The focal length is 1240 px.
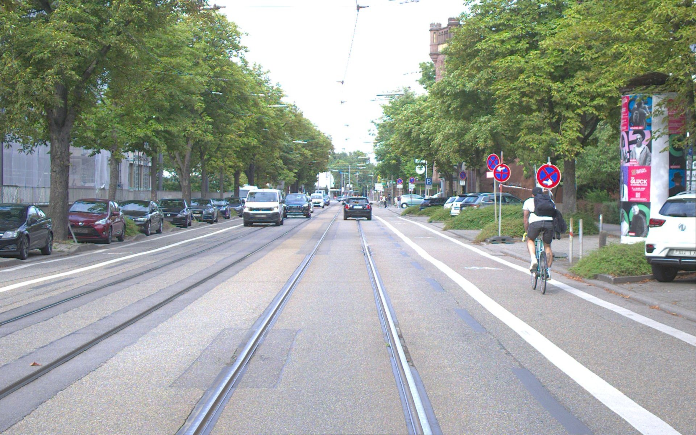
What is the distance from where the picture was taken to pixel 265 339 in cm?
1302

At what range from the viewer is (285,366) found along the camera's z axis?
35.9 ft

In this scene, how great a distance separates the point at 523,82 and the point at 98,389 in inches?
1339

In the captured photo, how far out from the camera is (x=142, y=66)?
40339 mm

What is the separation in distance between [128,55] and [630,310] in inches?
1116

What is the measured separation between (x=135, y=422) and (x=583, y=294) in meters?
13.1

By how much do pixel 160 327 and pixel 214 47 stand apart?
145 feet

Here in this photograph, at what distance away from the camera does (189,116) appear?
56658 mm

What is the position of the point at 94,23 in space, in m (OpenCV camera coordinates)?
(-7.00, -5.24, 34.59)

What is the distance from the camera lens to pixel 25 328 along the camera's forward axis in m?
14.0

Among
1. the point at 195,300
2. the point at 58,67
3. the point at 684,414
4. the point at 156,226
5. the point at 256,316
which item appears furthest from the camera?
the point at 156,226

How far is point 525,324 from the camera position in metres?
15.0

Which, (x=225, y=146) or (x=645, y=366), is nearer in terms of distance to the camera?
(x=645, y=366)

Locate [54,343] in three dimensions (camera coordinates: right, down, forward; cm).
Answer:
(-293, 130, 1253)

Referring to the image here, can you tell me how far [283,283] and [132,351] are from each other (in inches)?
357

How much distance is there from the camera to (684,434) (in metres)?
8.02

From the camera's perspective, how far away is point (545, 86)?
135 ft

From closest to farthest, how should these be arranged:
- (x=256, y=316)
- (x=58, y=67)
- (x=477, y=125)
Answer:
(x=256, y=316) < (x=58, y=67) < (x=477, y=125)

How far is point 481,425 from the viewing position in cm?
824

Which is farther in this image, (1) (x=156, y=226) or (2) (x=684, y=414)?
(1) (x=156, y=226)

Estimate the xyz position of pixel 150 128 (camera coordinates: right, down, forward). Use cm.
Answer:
(-853, -369, 5422)

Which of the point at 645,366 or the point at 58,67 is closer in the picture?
the point at 645,366

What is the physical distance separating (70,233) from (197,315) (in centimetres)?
2314
